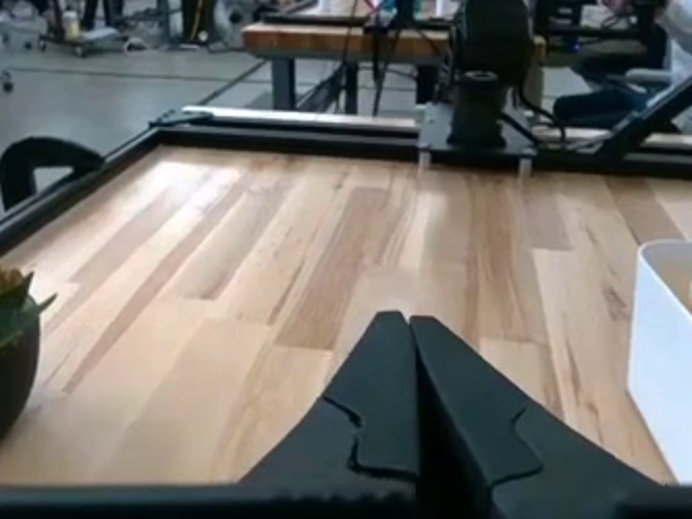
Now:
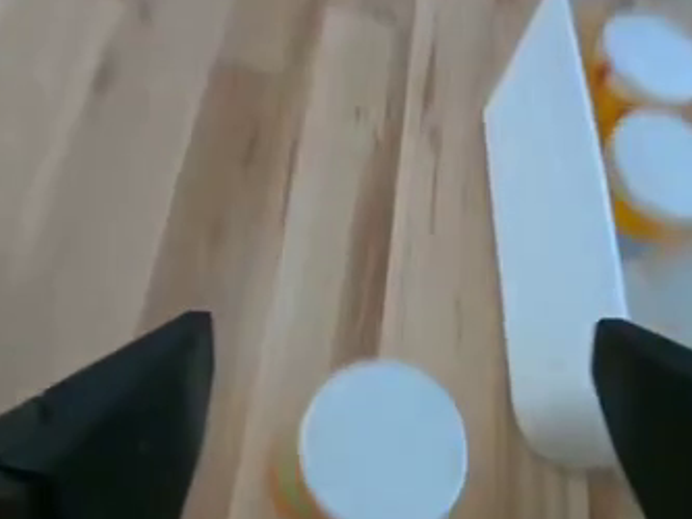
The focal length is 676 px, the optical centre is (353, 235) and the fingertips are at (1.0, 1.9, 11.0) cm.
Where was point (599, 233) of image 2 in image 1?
out of view
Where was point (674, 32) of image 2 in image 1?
out of view
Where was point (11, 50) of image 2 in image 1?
[262, 388]
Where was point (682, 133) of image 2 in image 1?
out of view
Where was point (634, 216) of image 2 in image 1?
out of view
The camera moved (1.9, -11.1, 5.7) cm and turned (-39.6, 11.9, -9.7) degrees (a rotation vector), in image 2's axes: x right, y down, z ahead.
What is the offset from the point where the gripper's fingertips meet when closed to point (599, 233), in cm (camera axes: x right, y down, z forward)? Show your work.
Match in image 1: out of view, so can't triangulate
Depth by eye ~ 21.7 cm
Right of the camera = (x - centre x) * depth / focal length = (599 - 353) * 21.7 / 676 = 7.9 cm
Down from the camera = (y - centre y) * depth / focal length = (233 - 235) * 21.7 / 676 = -0.1 cm
Offset = (right, down, depth) - fingertips = (7.9, -0.1, 21.7) - (1.0, 1.9, 11.0) = (6.9, -2.0, 10.7) cm
Between the fingers? no
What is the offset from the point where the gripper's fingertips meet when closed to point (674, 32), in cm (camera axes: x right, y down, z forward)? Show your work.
Match in image 1: out of view, so can't triangulate
Depth by eye ~ 27.9 cm
Right of the camera ~ 13.4 cm
Down from the camera ~ -8.5 cm
Offset = (right, down, depth) - fingertips = (13.4, -8.5, 27.9) - (1.0, 1.9, 11.0) = (12.4, -10.4, 16.9) cm
Between the fingers? no
